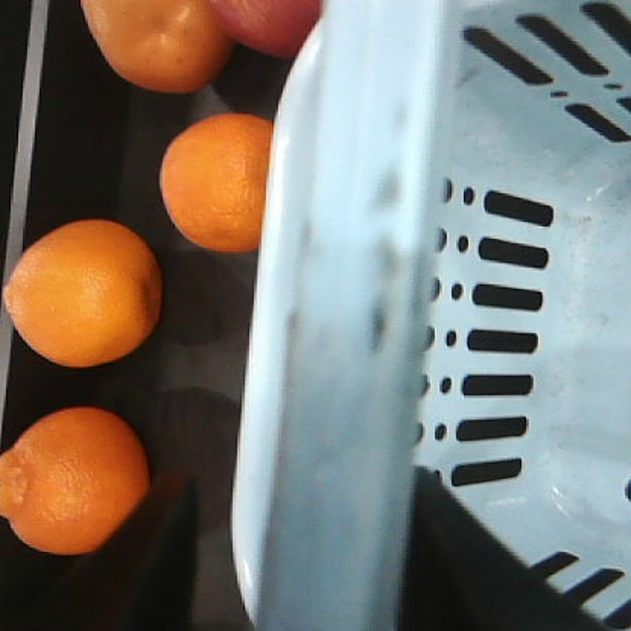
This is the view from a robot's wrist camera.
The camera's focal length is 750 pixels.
The distance separating the basket at x=610, y=402 from the fingertips is 20 cm.
Measured against the claw, the orange at x=73, y=478 lies left.
The fingertips would come level with the orange at x=73, y=478 after a forward move of 29 cm.
